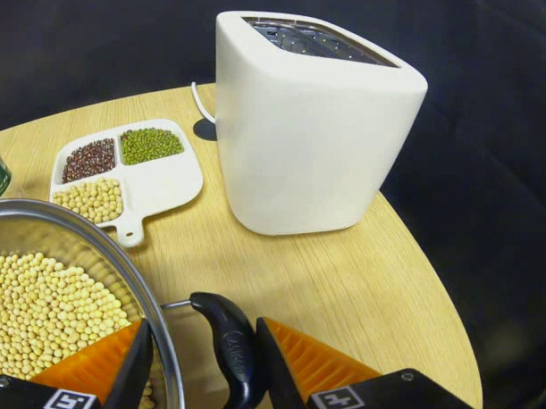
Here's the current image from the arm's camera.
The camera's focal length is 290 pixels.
Camera-to-spot at column 262, row 249 range?
A: 234 mm
B: 132 mm
A: 234 mm
Please report the distance between the lens and the spot at column 290, row 117.
A: 270 mm
B: 148 mm
C: 82 mm
D: 45 mm
B: 148 mm
what depth is the spot at column 147, row 87 at
A: 460 mm
B: 943 mm
C: 659 mm
D: 321 mm
A: 460 mm
